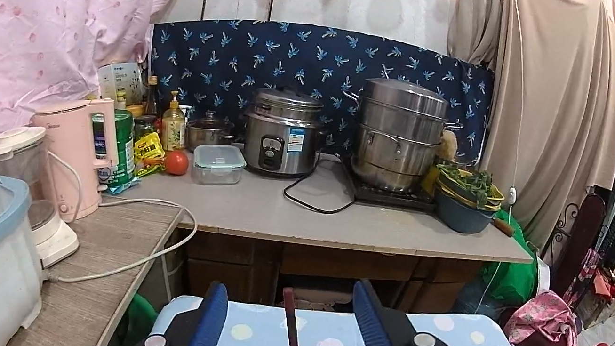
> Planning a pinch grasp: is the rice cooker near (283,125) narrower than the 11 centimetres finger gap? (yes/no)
no
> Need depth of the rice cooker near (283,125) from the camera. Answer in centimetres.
82.5 centimetres
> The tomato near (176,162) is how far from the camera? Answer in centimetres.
81.8 centimetres
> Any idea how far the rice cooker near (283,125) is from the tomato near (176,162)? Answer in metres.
0.339 metres
